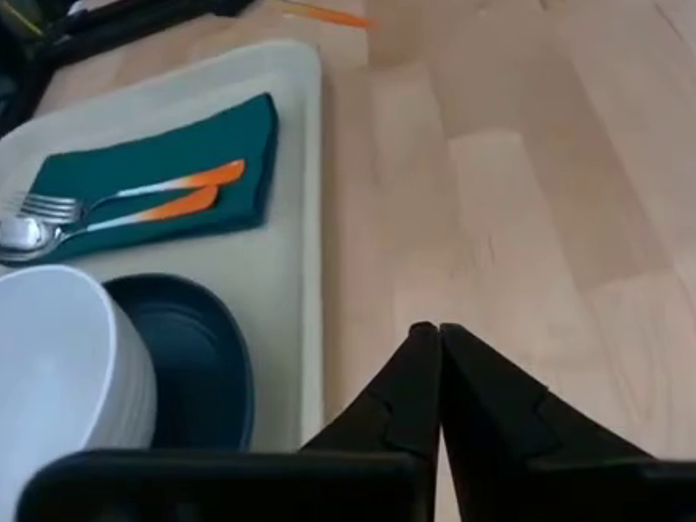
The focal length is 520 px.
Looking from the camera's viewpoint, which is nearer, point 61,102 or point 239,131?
point 239,131

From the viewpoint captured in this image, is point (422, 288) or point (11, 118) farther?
point (11, 118)

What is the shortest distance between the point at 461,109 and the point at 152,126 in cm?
27.6

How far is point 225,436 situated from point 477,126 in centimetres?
24.5

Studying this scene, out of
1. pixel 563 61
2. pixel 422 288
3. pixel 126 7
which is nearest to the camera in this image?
pixel 422 288

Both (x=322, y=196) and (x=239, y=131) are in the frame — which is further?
(x=239, y=131)

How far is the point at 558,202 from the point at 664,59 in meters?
0.13

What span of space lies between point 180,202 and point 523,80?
26.0 centimetres

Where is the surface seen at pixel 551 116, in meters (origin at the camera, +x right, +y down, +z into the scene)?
(0.131, -0.093, 0.324)

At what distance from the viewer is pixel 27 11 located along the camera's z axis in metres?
1.91

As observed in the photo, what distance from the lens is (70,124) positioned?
1.643 ft

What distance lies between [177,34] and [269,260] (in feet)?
1.24

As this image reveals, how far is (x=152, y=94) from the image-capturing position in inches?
18.84

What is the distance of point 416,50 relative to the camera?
1.353 feet

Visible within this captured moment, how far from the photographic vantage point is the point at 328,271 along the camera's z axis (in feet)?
1.03

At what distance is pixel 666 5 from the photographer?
346 mm

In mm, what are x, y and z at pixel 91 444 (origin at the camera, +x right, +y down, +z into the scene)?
(-100, 72, 204)

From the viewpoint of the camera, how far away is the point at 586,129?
1.013 feet

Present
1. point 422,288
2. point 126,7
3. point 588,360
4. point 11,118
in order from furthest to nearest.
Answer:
point 126,7 > point 11,118 > point 422,288 > point 588,360

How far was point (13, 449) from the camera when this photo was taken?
276 mm

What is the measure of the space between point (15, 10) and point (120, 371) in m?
2.23

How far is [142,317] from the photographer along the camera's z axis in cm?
31.7

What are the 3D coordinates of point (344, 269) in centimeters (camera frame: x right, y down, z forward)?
(-0.2, 0.5, 31.1)
